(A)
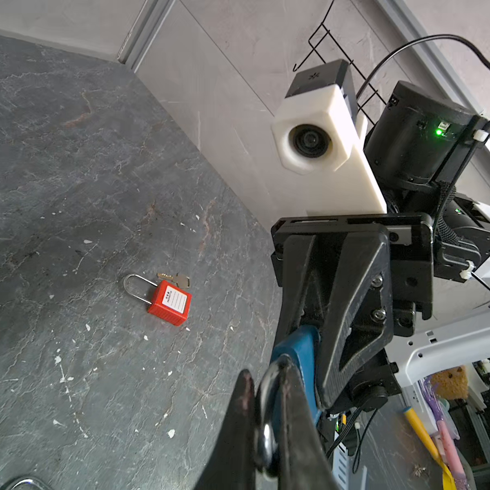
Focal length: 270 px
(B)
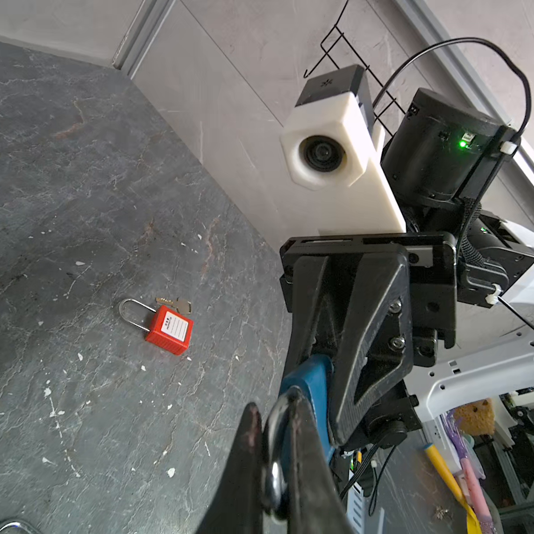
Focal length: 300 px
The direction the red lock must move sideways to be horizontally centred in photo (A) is right.
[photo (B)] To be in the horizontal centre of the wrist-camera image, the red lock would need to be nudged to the right.
